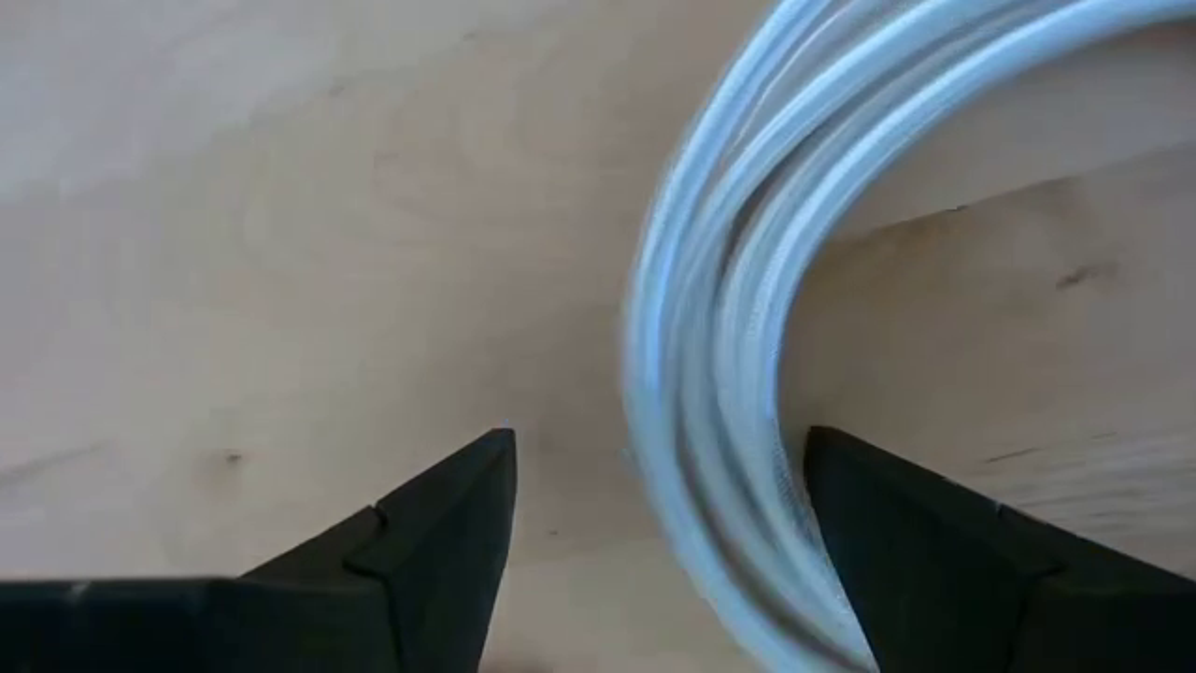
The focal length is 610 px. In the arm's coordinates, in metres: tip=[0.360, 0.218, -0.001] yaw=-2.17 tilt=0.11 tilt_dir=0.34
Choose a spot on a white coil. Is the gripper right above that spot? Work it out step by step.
White coil: pixel (853, 71)
Where the gripper would land: (658, 448)
Error right in the picture: about 0.025 m
Error up in the picture: about 0.061 m
Picture right, in the arm's axes = (cos(yaw), sin(yaw)) = (cos(-2.17), sin(-2.17)) = (-0.564, -0.826)
Picture up, in the arm's axes = (-sin(yaw), cos(yaw)) = (0.826, -0.564)
Move = error right * picture right + error up * picture up = 0.025 * (-0.564, -0.826) + 0.061 * (0.826, -0.564) = (0.036, -0.055) m
Target = tip + move = (0.360, 0.218) + (0.036, -0.055) = (0.396, 0.163) m
Length of the move = sqrt(0.036^2 + (-0.055)^2) = 0.066 m
Lined up (within 0.02 m)? 0.066 >= 0.02, so no
